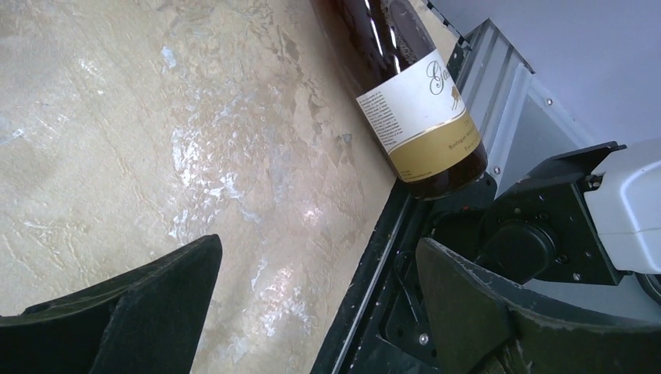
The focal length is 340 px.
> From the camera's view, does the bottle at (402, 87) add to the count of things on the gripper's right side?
yes
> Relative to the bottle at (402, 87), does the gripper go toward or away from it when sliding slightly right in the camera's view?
toward
